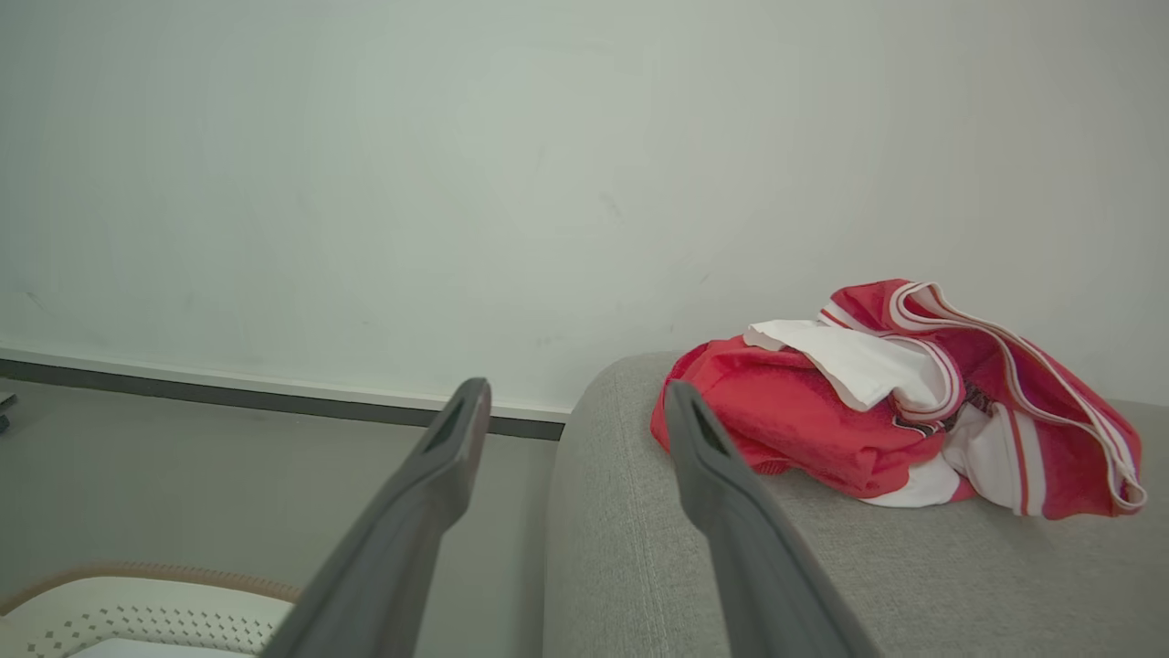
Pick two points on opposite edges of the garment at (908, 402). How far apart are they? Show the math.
Actual span ≈ 14.7 cm
Opposite edges: (901, 505), (918, 283)
Span in pixels = sqrt((918 - 901)^2 + (505 - 283)^2) = 223 px
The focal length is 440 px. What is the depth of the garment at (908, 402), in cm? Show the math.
Depth = focal length * actual span / span in pixels = 440 * 14.7 / 223 = 29.0 cm
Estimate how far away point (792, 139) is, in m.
0.585
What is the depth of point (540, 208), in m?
0.626
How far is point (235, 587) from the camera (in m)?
0.389
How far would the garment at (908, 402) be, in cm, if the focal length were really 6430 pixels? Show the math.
Depth = focal length * actual span / span in pixels = 6430 * 14.7 / 223 = 423.9 cm
